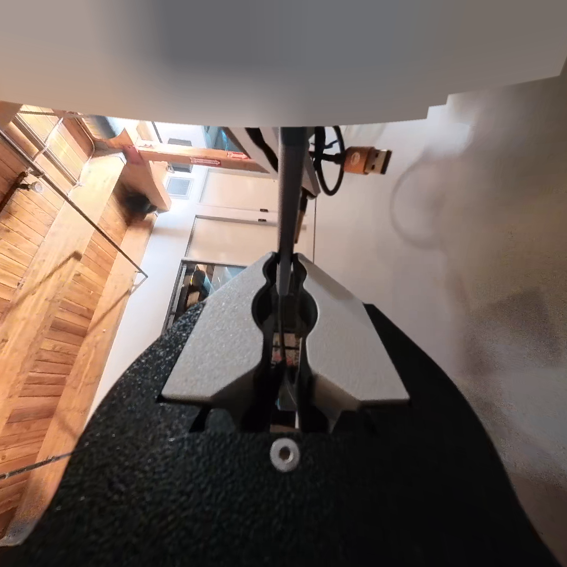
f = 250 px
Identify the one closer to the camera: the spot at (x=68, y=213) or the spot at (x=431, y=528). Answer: The spot at (x=431, y=528)
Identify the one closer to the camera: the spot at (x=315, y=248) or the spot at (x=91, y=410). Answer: The spot at (x=315, y=248)
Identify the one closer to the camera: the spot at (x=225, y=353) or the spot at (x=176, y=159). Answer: The spot at (x=225, y=353)
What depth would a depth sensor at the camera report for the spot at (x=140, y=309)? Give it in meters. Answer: 3.98 m
